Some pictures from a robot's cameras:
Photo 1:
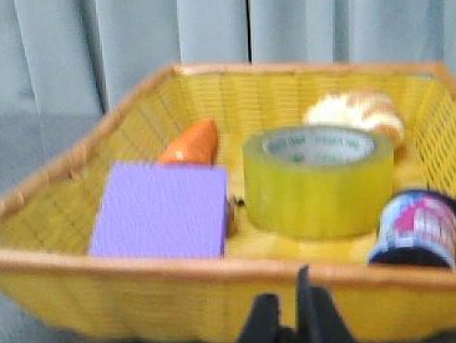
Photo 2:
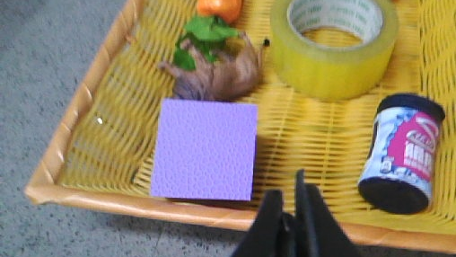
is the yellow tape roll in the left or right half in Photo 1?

right

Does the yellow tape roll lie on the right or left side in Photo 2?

right

